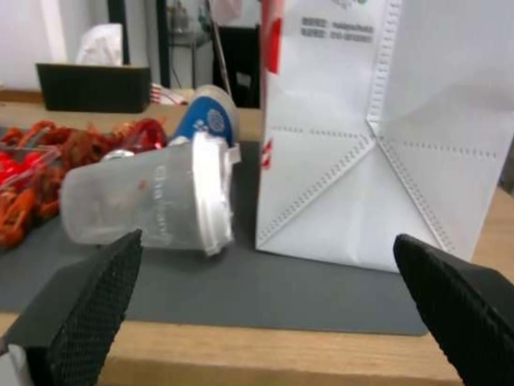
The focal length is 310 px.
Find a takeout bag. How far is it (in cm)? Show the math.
Location: (372, 144)
Opposite edges: (263, 129), (513, 137)
Size in the image = √((513 - 263)² + (137 - 129)²) = 250 px
Actual size ≈ 19.4 cm
Distance = focal length · actual size / size in the image = 310 · 19.4 / 250 = 24.1 cm
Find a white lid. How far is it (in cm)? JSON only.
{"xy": [212, 196], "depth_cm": 27.2}
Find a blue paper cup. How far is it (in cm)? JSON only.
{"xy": [210, 119], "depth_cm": 44.0}
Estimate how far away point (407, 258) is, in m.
0.112
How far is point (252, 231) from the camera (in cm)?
34.6
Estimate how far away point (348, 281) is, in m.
0.283
